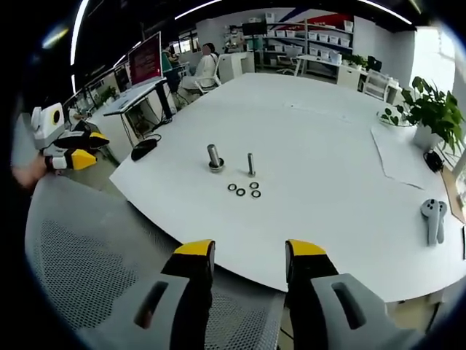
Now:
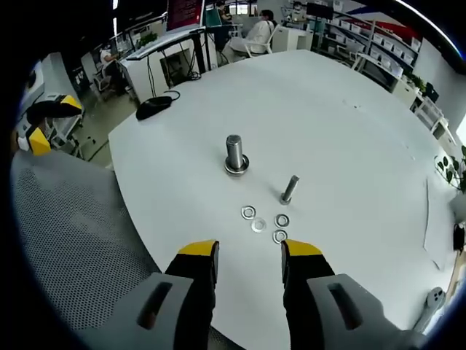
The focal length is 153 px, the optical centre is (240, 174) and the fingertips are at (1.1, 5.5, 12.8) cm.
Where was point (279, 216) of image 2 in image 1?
[251, 184]
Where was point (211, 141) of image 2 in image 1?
[194, 156]
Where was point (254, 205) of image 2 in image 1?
[234, 182]
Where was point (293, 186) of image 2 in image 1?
[250, 160]
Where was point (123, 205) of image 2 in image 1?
[142, 219]
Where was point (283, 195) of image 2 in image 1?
[250, 171]
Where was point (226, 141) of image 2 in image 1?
[207, 148]
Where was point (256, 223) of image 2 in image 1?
[238, 192]
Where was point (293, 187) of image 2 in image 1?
[251, 160]
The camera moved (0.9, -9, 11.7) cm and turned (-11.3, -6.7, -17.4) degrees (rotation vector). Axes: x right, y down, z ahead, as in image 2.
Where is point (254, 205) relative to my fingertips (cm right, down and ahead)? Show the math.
Same point in image 1: (234, 182)
Lens distortion: small
Corrected for the turn = (234, 182) rotated by (11.3, 6.7, 17.4) degrees = (254, 153)
Parallax in y = 153 − 205 = -52 px
Pixels from centre = 153 − 174 = -21 px
Depth = (focal length × move down − pixels from centre × move ahead) ÷ parallax = (153 × (-9) − (-21) × 11.7) ÷ (-52) = (-1377 − (-245.7)) ÷ (-52) = -1131.3 ÷ (-52) = 21.8 cm
Right of the camera ≈ 2.0 cm
Down from the camera ≈ 4.6 cm
Offset = (right, down, depth) − fingertips = (2.0, 4.6, 21.8) − (1.1, 5.5, 12.8) = (0.9, -0.9, 9.0) cm
Between the fingers? no
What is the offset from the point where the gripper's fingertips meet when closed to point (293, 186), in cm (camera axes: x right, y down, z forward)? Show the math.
Same point in image 1: (250, 160)
Lens distortion: small
Corrected for the turn = (250, 160) rotated by (11.3, 6.7, 17.4) degrees = (277, 135)
Parallax in y = 135 − 186 = -51 px
Pixels from centre = 135 − 174 = -39 px
Depth = (focal length × move down − pixels from centre × move ahead) ÷ parallax = (153 × (-9) − (-39) × 11.7) ÷ (-51) = (-1377 − (-456.3)) ÷ (-51) = -920.7 ÷ (-51) = 18.1 cm
Right of the camera ≈ 6.4 cm
Down from the camera ≈ 1.5 cm
Offset = (right, down, depth) − fingertips = (6.4, 1.5, 18.1) − (1.1, 5.5, 12.8) = (5.3, -4.0, 5.3) cm
Between the fingers? no
